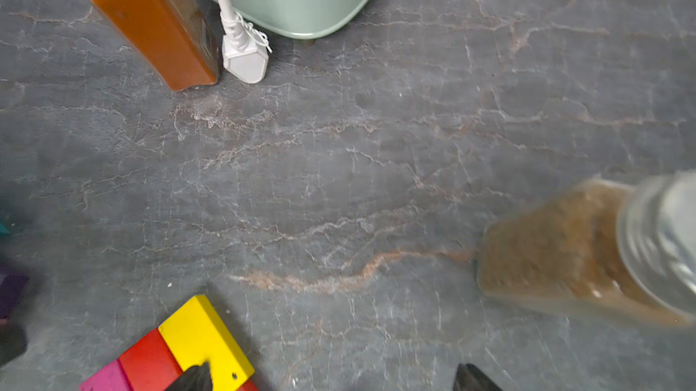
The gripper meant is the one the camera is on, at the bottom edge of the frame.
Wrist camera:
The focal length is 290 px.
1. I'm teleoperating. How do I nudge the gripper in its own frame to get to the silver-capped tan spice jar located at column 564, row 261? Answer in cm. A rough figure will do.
9cm to the right, 2cm up, 3cm forward
